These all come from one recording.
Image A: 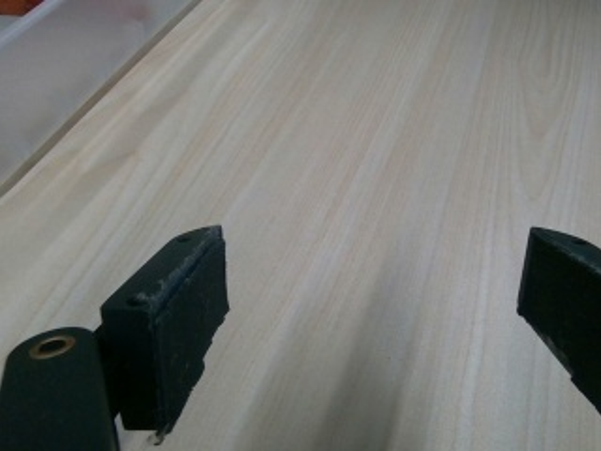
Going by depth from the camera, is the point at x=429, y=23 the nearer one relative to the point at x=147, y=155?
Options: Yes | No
No
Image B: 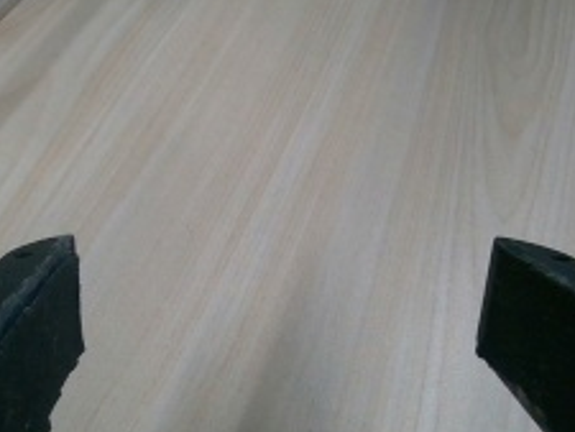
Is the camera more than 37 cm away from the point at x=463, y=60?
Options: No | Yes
No
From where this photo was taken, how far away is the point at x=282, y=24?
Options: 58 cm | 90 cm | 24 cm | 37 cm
24 cm
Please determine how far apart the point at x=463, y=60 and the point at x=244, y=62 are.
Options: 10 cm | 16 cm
10 cm
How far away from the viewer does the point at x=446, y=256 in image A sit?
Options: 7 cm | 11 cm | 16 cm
16 cm
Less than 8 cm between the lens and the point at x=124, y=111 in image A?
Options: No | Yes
No
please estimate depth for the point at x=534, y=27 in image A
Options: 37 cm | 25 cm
25 cm
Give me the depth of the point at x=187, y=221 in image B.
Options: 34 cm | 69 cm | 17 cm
17 cm
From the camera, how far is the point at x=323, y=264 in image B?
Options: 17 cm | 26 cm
17 cm
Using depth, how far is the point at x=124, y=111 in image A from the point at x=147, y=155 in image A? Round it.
3 cm
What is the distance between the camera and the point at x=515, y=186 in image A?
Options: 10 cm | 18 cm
18 cm
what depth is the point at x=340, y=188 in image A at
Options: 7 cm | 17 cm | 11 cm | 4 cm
17 cm
